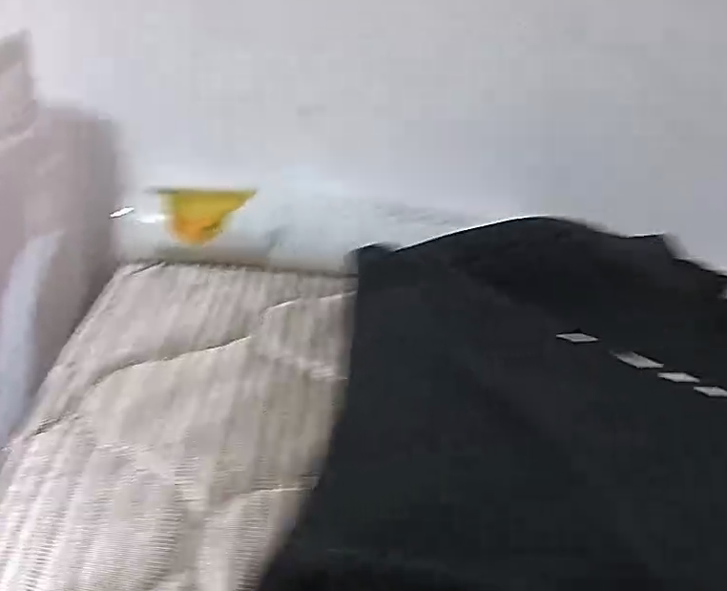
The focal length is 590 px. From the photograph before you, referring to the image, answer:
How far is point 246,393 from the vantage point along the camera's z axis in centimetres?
26.6

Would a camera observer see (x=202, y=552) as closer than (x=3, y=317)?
Yes

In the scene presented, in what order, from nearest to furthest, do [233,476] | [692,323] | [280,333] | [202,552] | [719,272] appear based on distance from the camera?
[202,552]
[233,476]
[280,333]
[692,323]
[719,272]

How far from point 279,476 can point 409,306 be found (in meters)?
0.116

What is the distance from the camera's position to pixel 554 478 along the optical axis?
9.17 inches

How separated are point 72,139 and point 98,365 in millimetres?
195

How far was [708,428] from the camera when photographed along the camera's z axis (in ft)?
0.928

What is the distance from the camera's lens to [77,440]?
22.6 centimetres

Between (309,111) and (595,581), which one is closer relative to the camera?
(595,581)

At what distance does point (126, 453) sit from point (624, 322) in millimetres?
293

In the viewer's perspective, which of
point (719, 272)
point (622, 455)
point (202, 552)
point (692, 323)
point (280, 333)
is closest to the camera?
point (202, 552)

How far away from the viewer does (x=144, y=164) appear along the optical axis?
1.294 ft

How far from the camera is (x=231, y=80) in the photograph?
373 mm

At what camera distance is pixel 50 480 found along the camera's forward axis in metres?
0.205

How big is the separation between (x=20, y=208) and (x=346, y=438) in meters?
0.264

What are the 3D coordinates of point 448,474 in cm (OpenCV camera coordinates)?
(3.2, 6.5, 20.6)

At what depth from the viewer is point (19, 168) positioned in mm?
319

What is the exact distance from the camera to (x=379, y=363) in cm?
26.8

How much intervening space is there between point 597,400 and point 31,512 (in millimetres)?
273

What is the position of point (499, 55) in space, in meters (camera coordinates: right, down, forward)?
(0.088, -0.167, 0.366)

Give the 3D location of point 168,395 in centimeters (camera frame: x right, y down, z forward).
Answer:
(-9.1, 4.4, 25.9)

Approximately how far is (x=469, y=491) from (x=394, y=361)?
0.276 feet

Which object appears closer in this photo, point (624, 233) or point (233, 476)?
point (233, 476)
